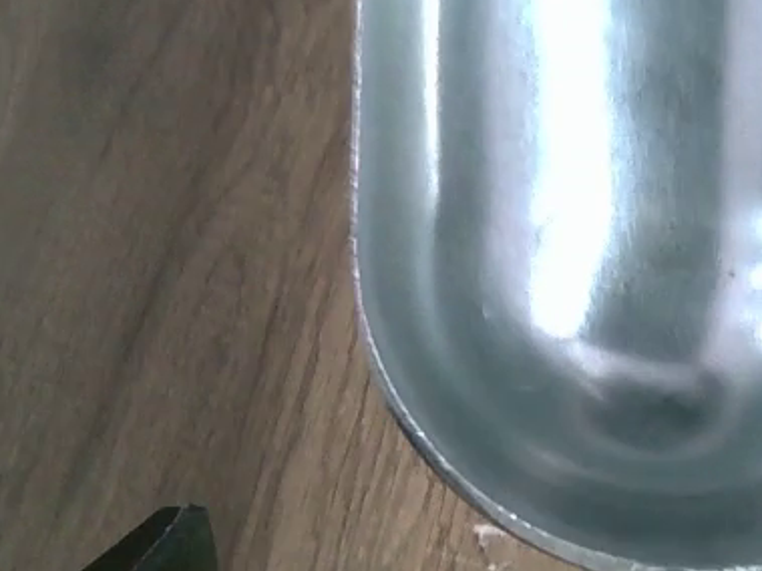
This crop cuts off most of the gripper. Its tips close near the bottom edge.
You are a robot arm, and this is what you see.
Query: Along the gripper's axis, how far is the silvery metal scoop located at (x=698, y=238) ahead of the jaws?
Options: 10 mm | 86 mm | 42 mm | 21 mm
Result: 21 mm
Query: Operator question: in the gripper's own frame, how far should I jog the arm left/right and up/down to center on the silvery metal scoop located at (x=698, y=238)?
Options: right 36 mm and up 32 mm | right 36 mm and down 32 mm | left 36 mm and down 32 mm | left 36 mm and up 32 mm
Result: right 36 mm and up 32 mm
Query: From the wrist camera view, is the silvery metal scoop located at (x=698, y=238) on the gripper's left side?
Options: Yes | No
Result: No
